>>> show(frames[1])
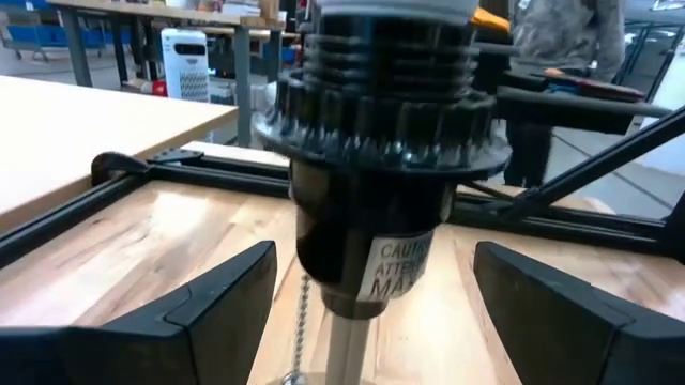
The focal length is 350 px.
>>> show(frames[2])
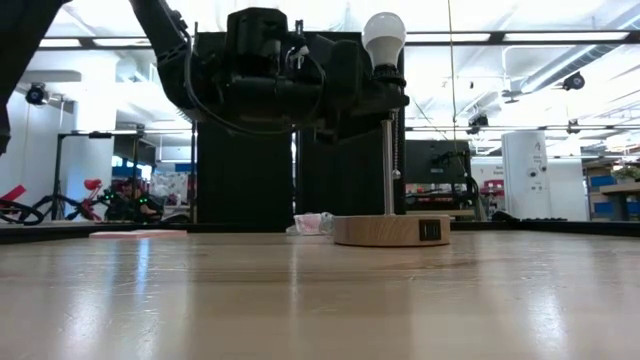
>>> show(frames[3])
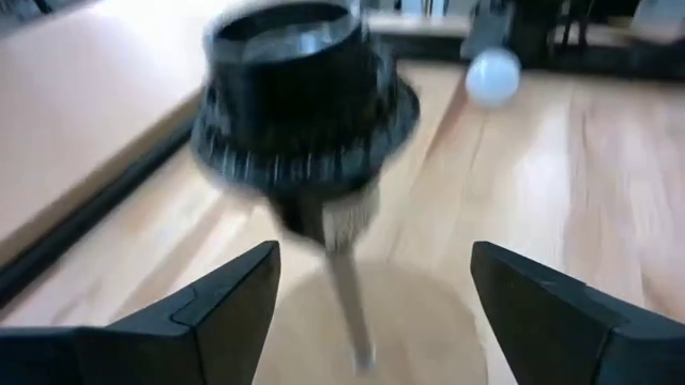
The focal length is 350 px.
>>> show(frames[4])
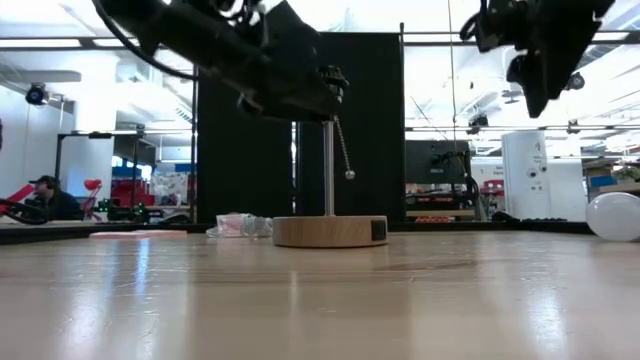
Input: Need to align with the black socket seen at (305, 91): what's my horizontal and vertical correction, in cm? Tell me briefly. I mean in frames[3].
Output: 2.0 cm to the left and 5.0 cm up should do it.
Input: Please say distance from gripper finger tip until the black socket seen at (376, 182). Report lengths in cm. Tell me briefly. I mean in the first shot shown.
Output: Approximately 5.4 cm.
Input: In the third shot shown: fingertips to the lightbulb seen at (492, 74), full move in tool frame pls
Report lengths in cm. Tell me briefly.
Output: Looks like 16.8 cm to the right, 5.1 cm up and 35.0 cm forward.
